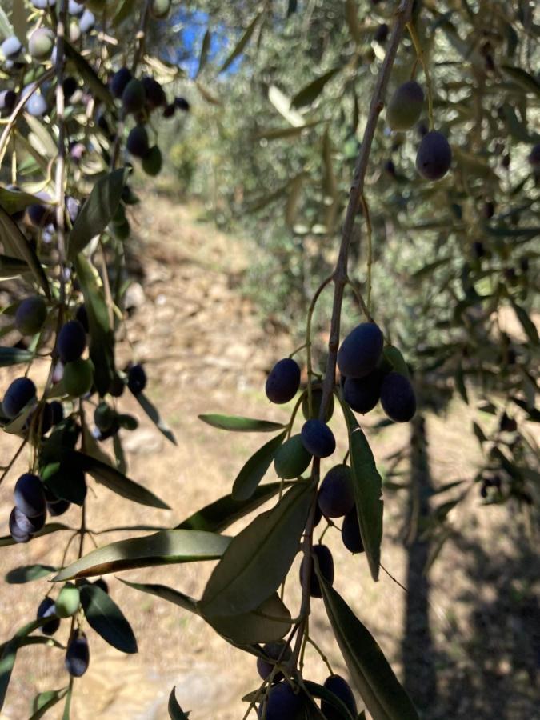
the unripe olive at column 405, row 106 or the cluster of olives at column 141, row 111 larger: cluster of olives
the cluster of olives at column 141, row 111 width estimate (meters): 0.031
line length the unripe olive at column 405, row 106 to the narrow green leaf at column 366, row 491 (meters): 0.155
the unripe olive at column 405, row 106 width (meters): 0.013
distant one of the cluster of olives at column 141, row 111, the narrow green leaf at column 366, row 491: cluster of olives
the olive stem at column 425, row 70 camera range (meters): 0.376
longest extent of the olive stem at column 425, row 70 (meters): 0.043
